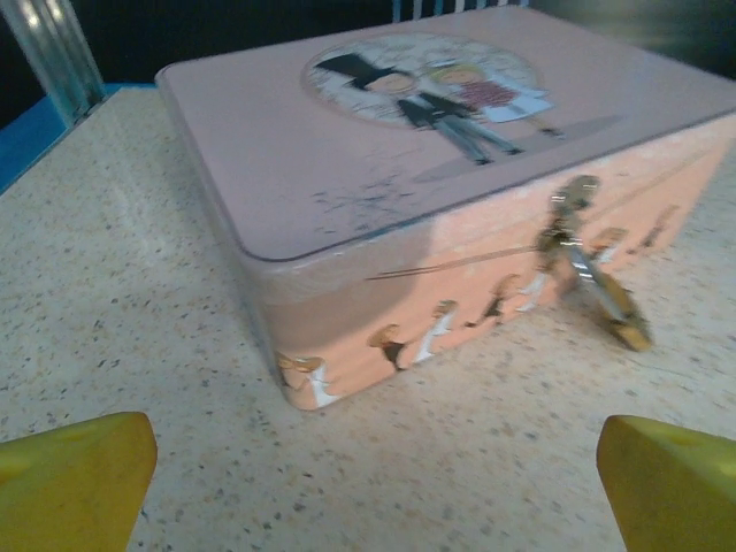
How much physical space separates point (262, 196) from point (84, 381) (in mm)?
128

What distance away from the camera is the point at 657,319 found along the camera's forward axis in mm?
220

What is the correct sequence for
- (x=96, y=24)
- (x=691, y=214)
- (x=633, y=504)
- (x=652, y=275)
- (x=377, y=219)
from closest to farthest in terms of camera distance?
(x=633, y=504) < (x=377, y=219) < (x=652, y=275) < (x=691, y=214) < (x=96, y=24)

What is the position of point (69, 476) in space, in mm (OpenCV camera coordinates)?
(-47, 31, 69)

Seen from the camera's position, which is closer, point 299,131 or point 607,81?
point 299,131

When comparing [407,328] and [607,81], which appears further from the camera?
[607,81]

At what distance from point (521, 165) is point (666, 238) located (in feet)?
0.464

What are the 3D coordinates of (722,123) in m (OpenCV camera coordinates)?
(0.151, -0.064, 0.188)

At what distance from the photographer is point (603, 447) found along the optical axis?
92 millimetres

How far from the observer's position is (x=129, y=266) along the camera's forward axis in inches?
9.88

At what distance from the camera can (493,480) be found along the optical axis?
0.167 m

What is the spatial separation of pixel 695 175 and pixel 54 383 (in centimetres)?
31.0

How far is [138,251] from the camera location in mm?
260

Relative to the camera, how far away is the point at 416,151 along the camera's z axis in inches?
6.69

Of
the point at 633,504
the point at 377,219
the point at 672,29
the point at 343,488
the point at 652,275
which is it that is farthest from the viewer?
the point at 672,29

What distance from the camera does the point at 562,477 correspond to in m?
0.167

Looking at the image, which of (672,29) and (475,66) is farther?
(672,29)

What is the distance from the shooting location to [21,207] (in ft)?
0.958

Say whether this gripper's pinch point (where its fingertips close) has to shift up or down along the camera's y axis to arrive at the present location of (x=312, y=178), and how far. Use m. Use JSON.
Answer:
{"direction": "up", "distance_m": 0.068}

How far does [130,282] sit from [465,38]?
23.3cm

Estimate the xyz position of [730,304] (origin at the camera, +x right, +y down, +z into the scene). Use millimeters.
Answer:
(186, 15, 227)

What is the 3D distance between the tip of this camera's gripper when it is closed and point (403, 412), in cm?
9.8

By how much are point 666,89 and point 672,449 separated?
19.6 centimetres

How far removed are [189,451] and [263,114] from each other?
0.467 ft

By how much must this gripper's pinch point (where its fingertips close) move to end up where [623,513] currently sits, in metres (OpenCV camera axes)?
(0.048, 0.011, -0.008)

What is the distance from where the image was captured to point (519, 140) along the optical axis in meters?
0.175

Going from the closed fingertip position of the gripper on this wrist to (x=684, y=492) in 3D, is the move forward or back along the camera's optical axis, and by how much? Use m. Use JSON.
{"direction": "back", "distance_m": 0.024}
